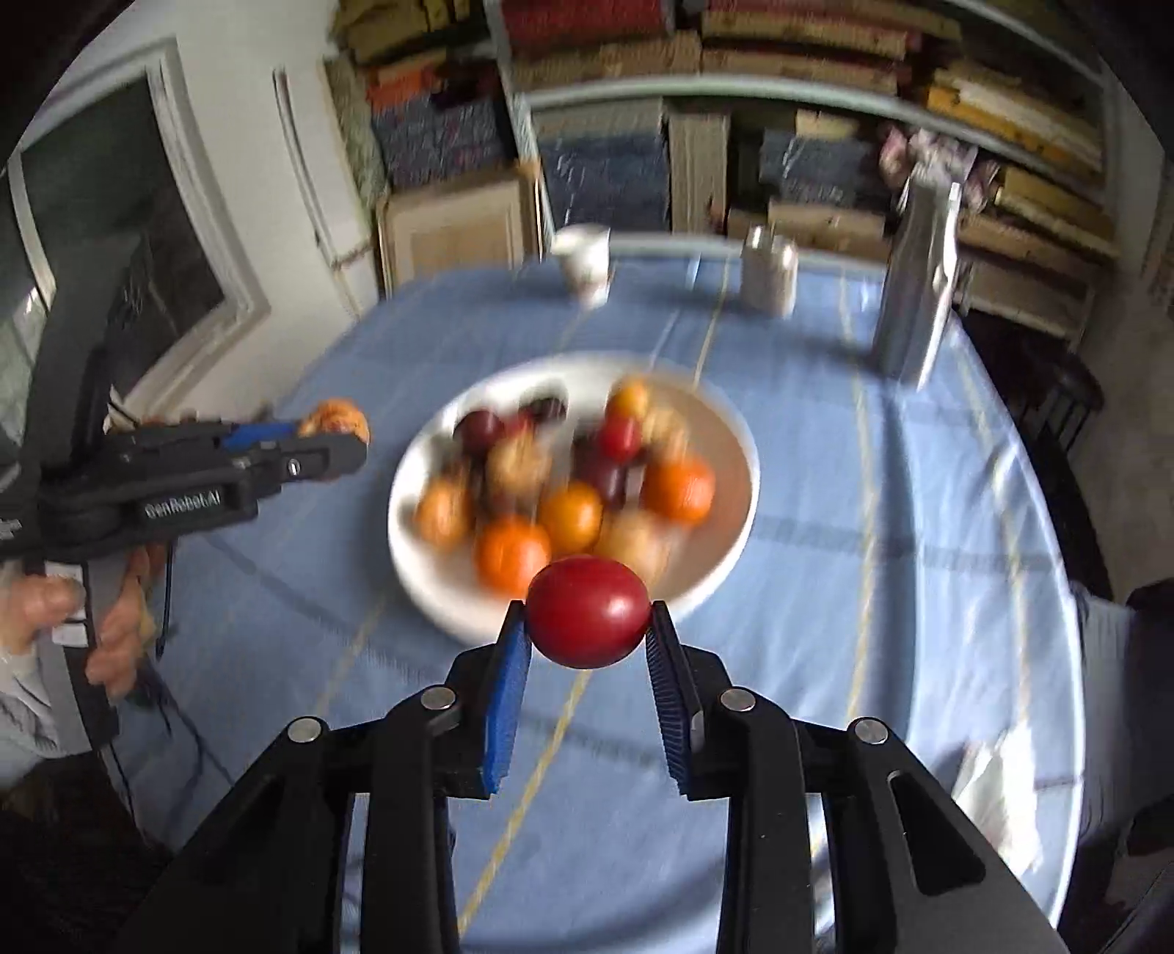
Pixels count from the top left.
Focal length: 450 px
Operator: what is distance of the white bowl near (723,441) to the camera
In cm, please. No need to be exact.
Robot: ~31 centimeters
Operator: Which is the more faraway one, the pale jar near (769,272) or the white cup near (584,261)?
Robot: the white cup
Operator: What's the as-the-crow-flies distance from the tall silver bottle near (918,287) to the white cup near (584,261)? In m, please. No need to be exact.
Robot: ~0.38 meters
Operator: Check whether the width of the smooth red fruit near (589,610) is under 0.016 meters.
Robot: no
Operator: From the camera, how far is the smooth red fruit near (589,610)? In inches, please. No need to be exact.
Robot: ~4 inches
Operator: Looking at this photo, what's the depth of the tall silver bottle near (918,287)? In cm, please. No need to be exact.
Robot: ~29 centimeters
